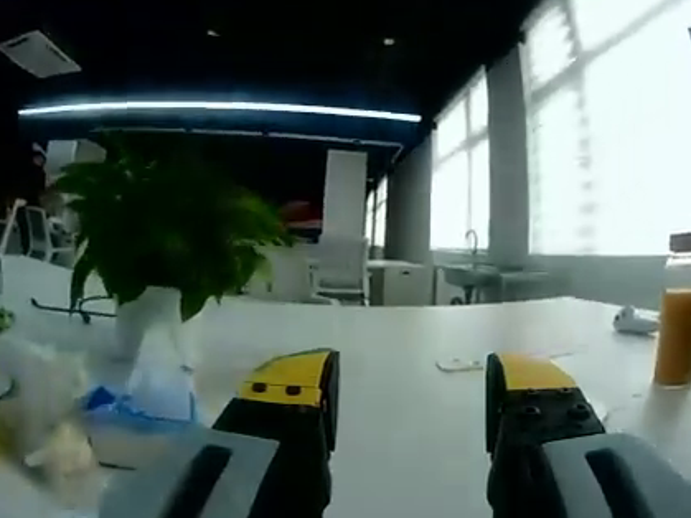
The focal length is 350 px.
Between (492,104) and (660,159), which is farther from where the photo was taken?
(492,104)

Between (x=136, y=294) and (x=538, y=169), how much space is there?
95.91 inches

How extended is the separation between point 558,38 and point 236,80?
3165 mm

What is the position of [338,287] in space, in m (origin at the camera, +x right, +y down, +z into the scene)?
(-0.064, 0.265, 3.218)

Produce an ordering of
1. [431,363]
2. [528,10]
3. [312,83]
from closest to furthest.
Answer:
[431,363], [528,10], [312,83]

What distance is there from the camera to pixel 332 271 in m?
3.241

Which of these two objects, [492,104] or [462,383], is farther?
[492,104]

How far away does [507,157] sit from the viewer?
253.6 cm

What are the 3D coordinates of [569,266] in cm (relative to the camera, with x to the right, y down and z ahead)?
(131.6, 8.7, 176.9)

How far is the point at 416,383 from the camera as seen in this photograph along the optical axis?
0.529 m

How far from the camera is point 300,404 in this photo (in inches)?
3.38

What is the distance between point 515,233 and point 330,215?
2871 mm

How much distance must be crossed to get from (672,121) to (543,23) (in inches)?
58.00

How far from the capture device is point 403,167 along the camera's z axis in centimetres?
498.2

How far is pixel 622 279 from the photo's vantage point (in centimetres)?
132.0

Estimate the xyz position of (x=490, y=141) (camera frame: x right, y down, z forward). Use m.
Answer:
(1.291, -1.043, 2.800)

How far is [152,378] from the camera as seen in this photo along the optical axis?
0.260 metres

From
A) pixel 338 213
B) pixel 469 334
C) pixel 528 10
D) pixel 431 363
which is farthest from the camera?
pixel 338 213

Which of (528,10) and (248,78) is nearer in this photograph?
(528,10)

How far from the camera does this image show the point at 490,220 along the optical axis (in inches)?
110.89

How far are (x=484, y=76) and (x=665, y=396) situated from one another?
3.483 m

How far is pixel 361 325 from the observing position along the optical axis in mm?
921

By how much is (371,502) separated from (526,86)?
278.7cm
